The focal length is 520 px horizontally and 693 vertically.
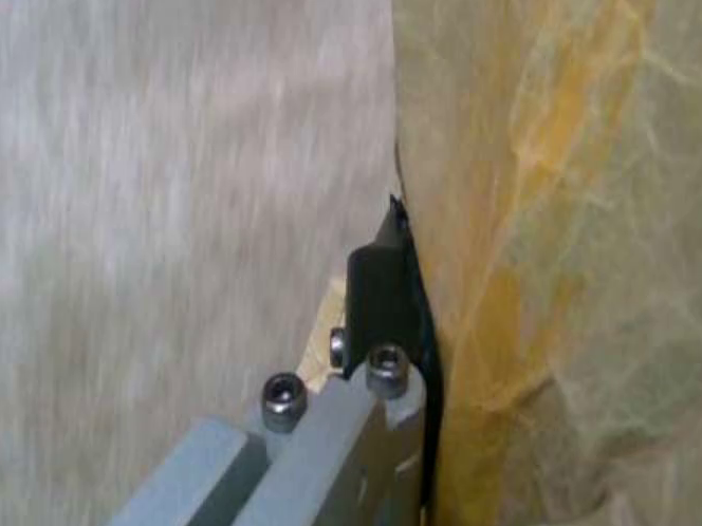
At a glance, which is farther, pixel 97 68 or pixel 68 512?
pixel 97 68

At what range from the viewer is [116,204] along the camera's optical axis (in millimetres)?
194

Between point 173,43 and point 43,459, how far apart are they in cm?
13.7

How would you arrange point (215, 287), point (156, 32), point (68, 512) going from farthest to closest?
point (156, 32) > point (215, 287) > point (68, 512)

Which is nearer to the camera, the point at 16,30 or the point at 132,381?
the point at 132,381

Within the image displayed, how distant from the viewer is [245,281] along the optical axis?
0.195 metres

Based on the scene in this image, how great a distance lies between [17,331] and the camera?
0.171 m

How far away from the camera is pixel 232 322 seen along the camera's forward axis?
188mm

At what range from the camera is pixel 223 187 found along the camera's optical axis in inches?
8.15

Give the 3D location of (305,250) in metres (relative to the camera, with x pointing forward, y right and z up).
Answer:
(0.205, -0.018, 0.004)

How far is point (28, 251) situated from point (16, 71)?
0.205 feet

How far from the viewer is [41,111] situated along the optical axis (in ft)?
0.660

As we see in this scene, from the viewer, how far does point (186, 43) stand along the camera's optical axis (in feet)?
0.753

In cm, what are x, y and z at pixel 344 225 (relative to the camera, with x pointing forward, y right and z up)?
(21.5, -0.2, 1.2)

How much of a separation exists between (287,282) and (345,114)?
7.1 centimetres

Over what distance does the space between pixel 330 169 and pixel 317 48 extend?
54mm

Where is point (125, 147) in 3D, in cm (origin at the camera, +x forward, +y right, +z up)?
(20.4, -8.8, 3.4)

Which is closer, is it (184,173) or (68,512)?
(68,512)

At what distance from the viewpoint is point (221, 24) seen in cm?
23.8

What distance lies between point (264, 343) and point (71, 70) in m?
0.118

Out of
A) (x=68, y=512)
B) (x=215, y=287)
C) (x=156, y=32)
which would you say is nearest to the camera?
(x=68, y=512)

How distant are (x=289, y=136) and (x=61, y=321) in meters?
0.102

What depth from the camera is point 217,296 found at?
7.48 inches
